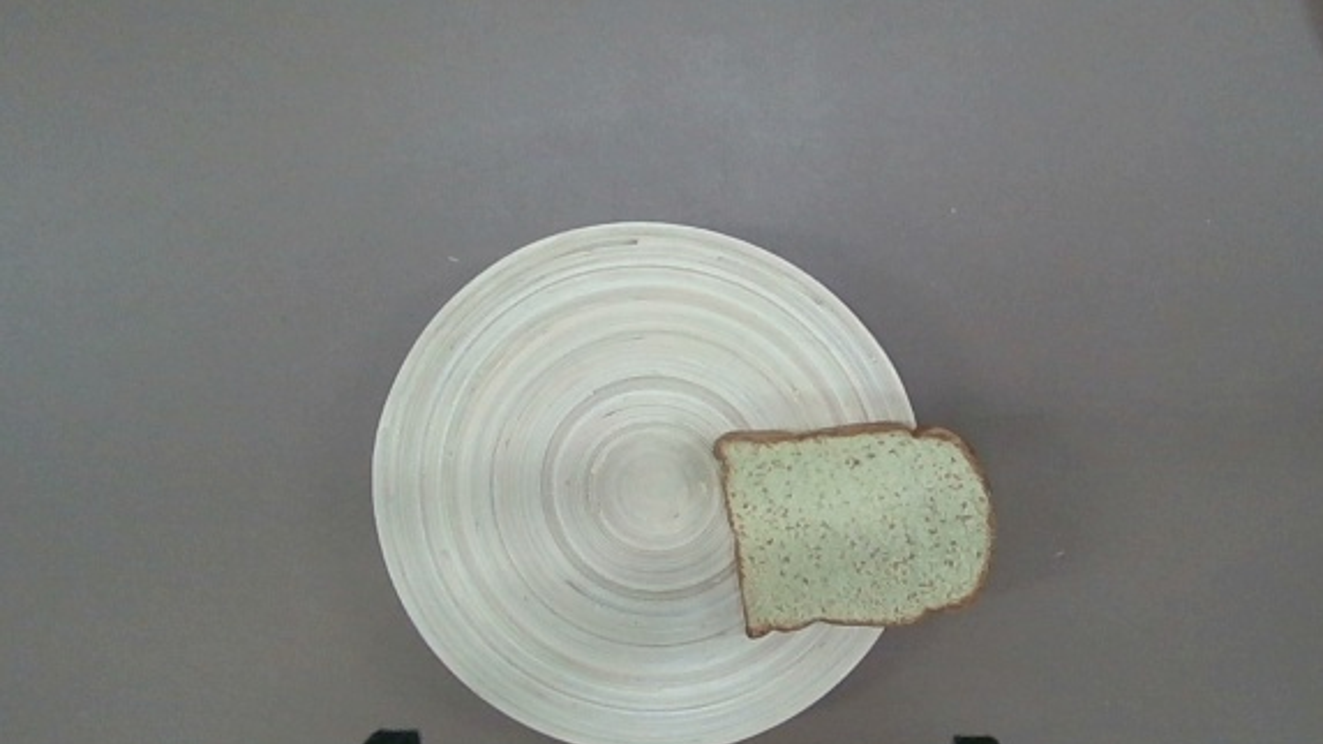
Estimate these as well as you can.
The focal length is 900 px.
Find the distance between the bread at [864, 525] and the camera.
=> 478 millimeters.
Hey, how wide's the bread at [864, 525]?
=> 138 millimeters.
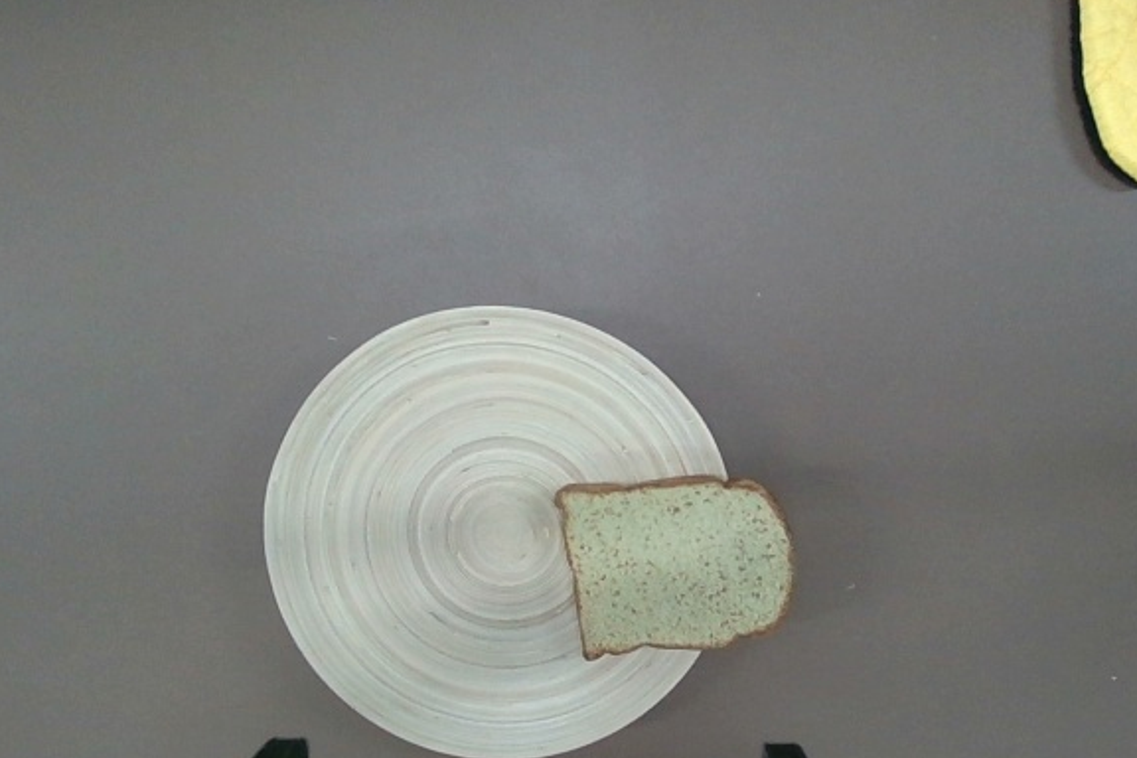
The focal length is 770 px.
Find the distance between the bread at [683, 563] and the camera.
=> 479 millimeters.
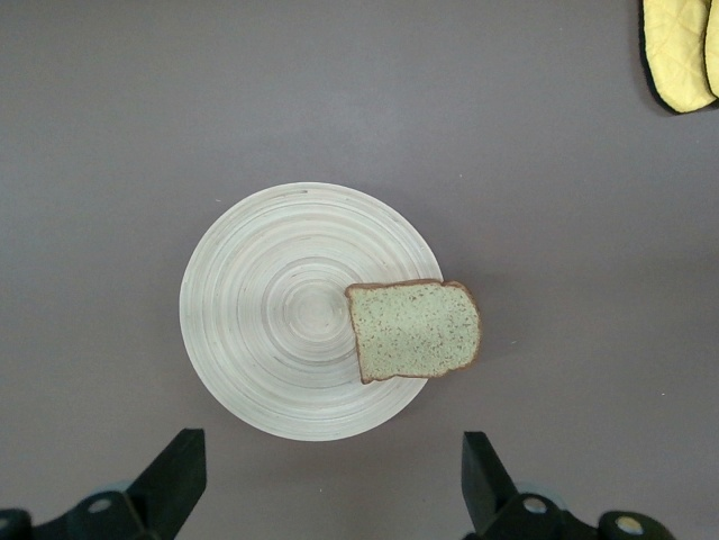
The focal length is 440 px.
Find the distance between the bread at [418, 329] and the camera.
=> 478 millimeters.
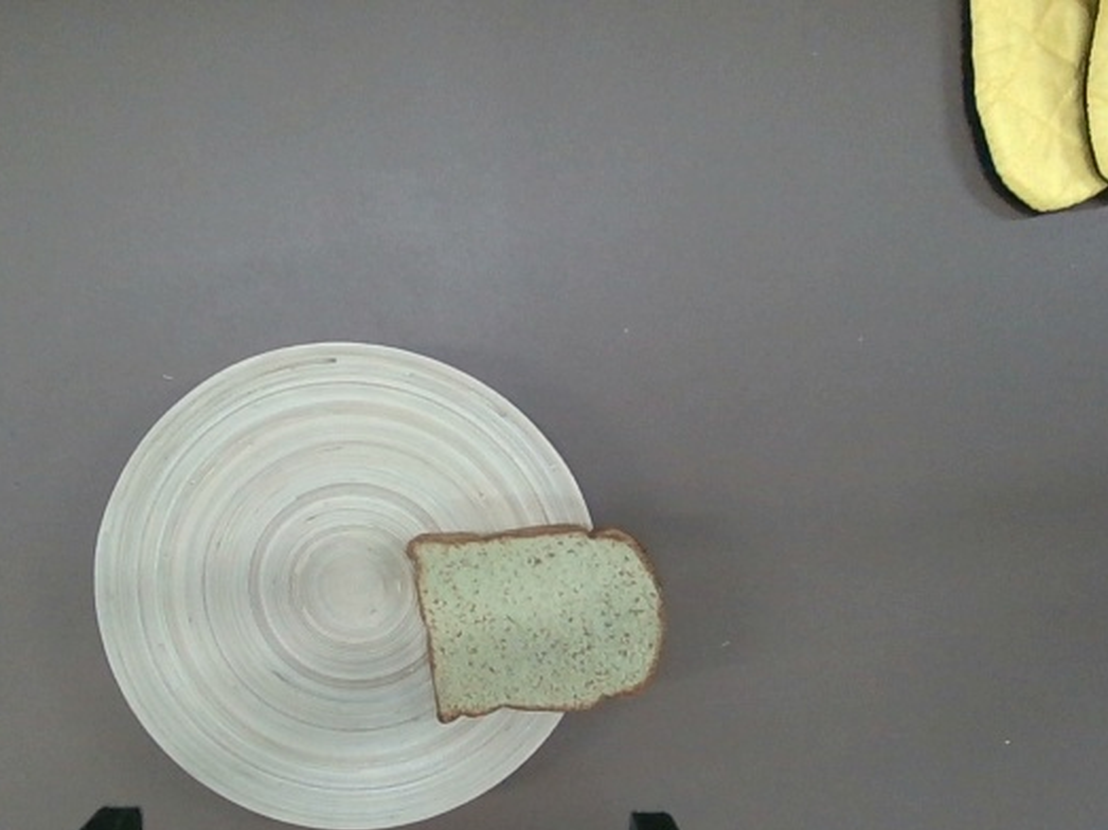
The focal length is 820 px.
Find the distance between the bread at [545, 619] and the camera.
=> 478 millimeters.
